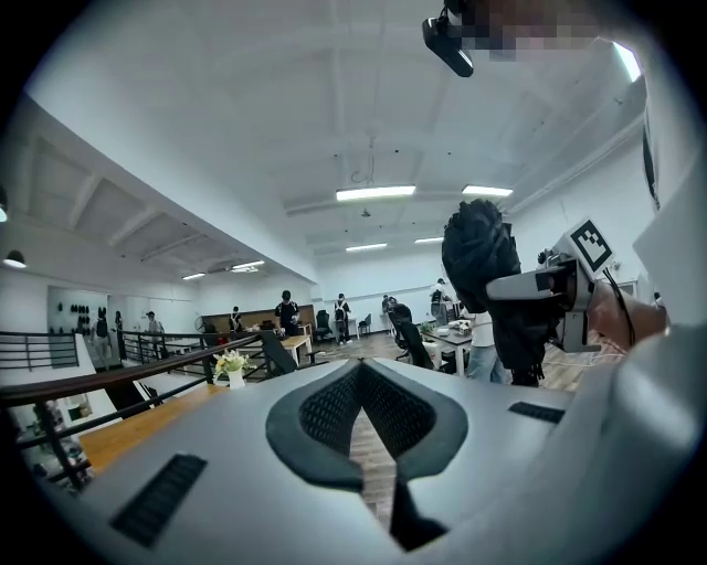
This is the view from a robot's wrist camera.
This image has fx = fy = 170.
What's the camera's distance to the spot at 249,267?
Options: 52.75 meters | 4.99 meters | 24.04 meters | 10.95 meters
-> 4.99 meters
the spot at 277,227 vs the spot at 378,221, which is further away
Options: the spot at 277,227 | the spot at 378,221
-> the spot at 378,221
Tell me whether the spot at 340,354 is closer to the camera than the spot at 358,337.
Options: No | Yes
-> Yes
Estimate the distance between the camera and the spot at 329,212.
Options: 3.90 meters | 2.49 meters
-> 3.90 meters
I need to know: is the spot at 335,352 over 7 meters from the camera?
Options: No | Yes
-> No
